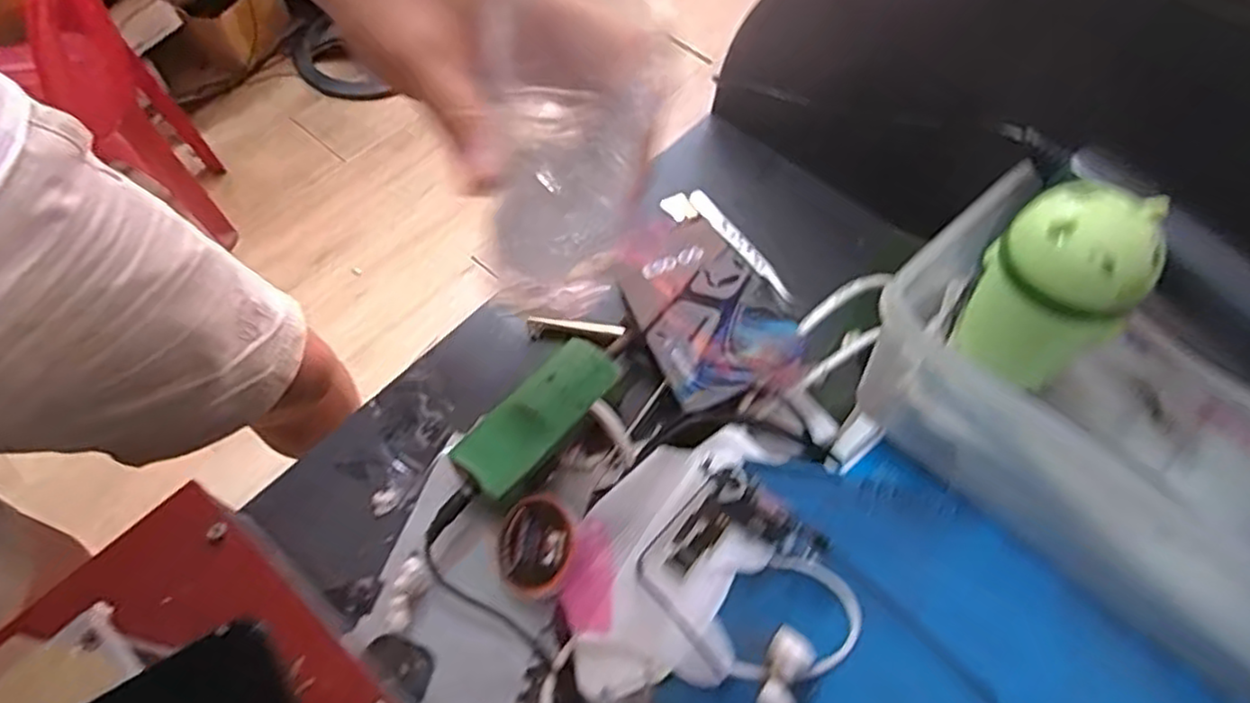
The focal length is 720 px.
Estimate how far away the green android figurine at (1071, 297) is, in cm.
29.7
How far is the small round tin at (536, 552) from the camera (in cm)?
35.8
